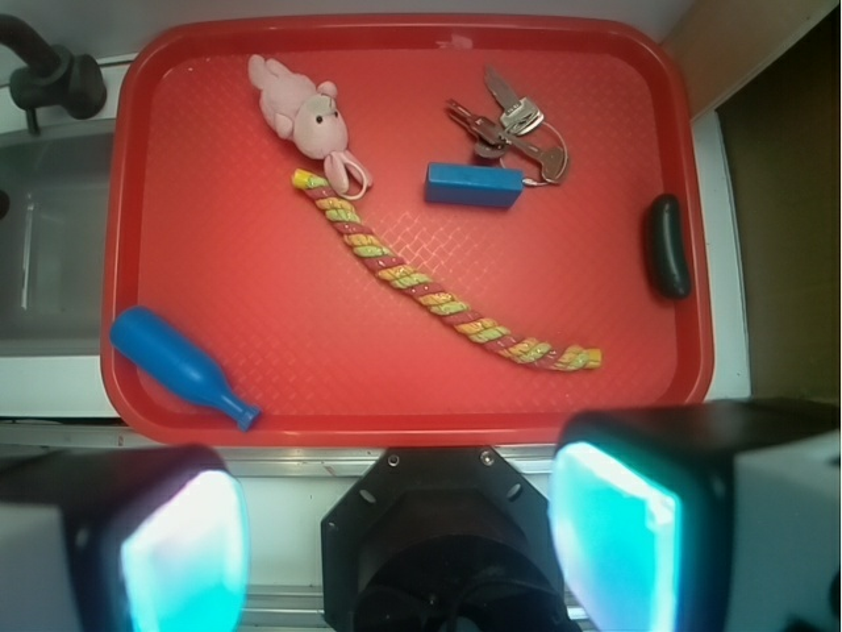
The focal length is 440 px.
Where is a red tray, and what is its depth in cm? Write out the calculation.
Location: (408, 419)
Endpoints: (108, 231), (701, 231)
Apparent size = 701 − 108 = 593 px
Physical size ≈ 41.6 cm
Distance = focal length × physical size / apparent size = 440 × 41.6 / 593 = 30.9 cm
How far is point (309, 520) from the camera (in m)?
0.291
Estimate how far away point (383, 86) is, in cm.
31.6
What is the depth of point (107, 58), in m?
0.323
